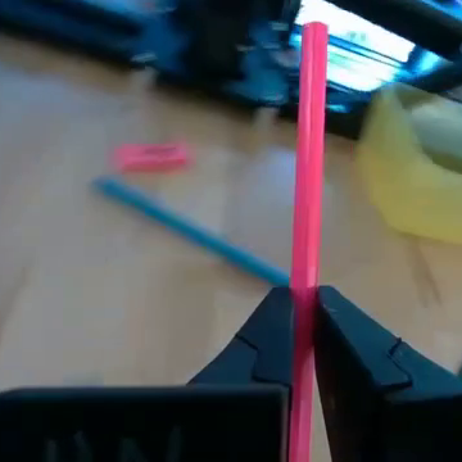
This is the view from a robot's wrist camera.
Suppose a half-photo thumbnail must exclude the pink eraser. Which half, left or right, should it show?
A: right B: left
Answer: A: right
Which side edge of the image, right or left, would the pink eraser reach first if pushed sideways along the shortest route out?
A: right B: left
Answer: B: left
